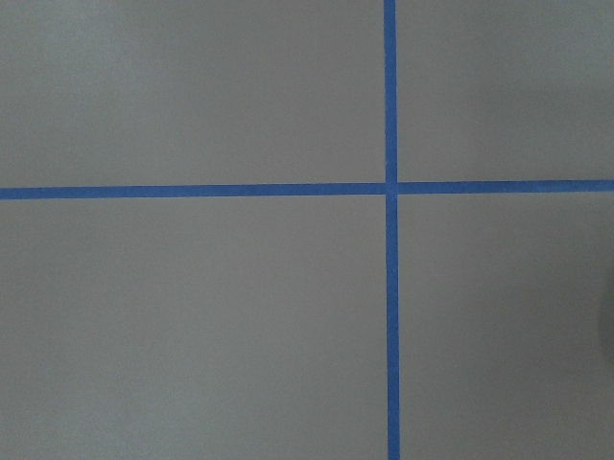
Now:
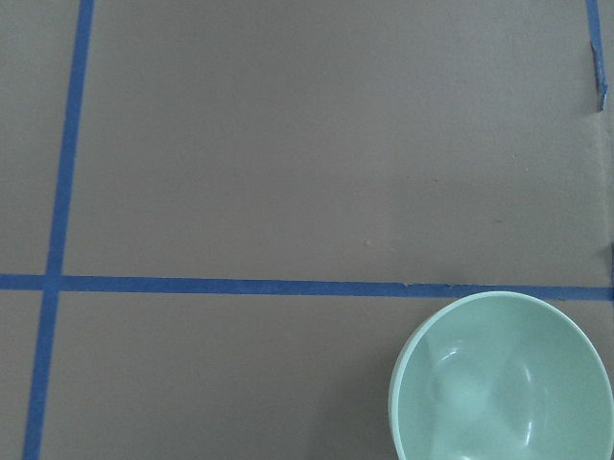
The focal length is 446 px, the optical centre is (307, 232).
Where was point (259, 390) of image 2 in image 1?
[552, 268]
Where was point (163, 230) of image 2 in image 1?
[467, 143]
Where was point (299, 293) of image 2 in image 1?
[582, 190]
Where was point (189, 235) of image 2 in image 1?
[488, 146]
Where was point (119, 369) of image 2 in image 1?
[443, 252]
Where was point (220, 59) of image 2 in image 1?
out of view
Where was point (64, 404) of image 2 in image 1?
[405, 278]
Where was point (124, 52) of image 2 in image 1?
out of view
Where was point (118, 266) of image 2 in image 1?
[435, 174]
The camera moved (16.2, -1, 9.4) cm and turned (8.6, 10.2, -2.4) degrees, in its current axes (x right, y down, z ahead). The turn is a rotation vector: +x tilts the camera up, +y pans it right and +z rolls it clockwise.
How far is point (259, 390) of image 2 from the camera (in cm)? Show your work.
In image 1: (552, 268)
Lens distortion: small
Without the rotation = (552, 268) rotated by (-8.6, -10.2, 2.4) degrees = (458, 340)
Parallax in x = 458 − 259 = 199 px
Pixels from centre = 458 − 307 = 151 px
Depth = (focal length × move right − pixels from centre × move ahead) ÷ parallax = (446 × 16.2 − 151 × 9.4) ÷ 199 = (7225.2 − 1419.4) ÷ 199 = 5805.8 ÷ 199 = 29.2 cm
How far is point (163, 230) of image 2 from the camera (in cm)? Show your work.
In image 1: (467, 143)
Lens distortion: small
Without the rotation = (467, 143) rotated by (-8.6, -10.2, 2.4) degrees = (382, 218)
Parallax in x = 382 − 163 = 219 px
Pixels from centre = 382 − 307 = 75 px
Depth = (focal length × move right − pixels from centre × move ahead) ÷ parallax = (446 × 16.2 − 75 × 9.4) ÷ 219 = (7225.2 − 705) ÷ 219 = 6520.2 ÷ 219 = 29.8 cm
